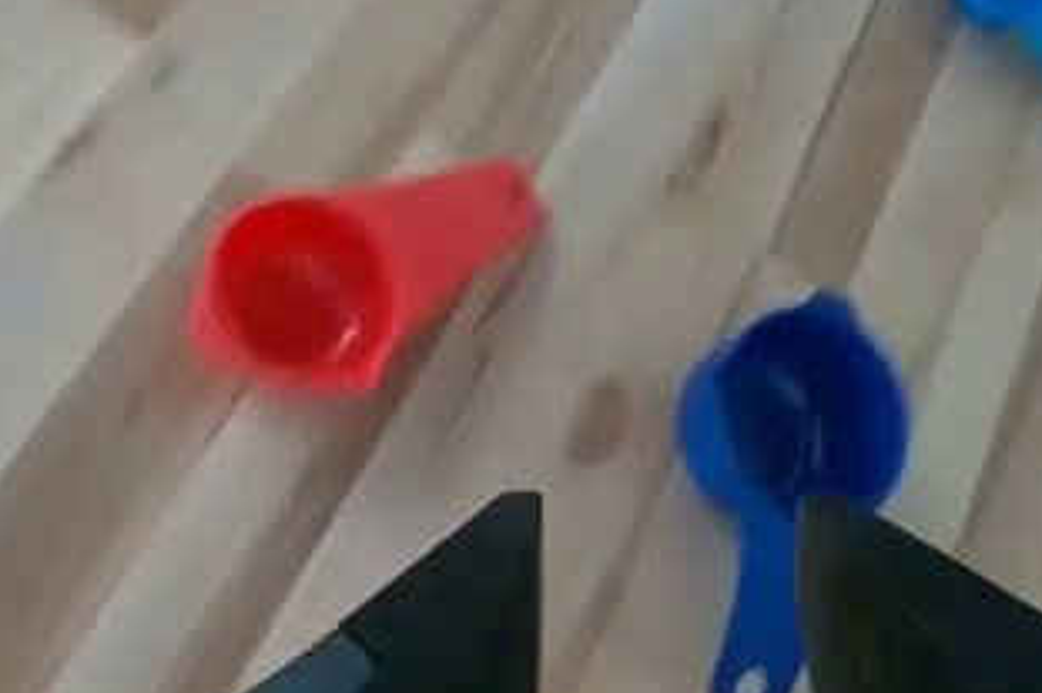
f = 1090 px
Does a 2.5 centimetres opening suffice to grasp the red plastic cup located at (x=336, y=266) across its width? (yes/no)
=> No.
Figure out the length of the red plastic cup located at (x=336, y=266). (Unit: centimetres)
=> Measured end to end, the red plastic cup located at (x=336, y=266) is approximately 9.5 centimetres.
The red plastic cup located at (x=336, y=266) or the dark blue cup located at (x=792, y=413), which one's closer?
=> When the dark blue cup located at (x=792, y=413) and the red plastic cup located at (x=336, y=266) are compared by distance to the camera, the closer is the red plastic cup.
